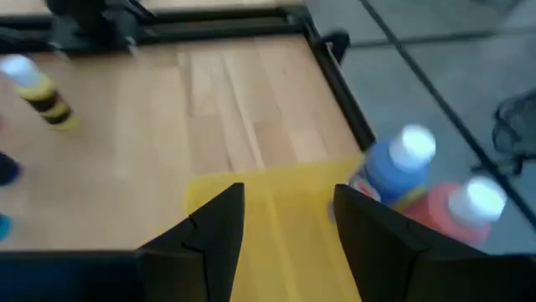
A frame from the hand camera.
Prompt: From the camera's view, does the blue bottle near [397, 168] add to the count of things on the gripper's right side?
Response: yes

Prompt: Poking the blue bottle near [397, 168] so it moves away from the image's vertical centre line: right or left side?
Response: left

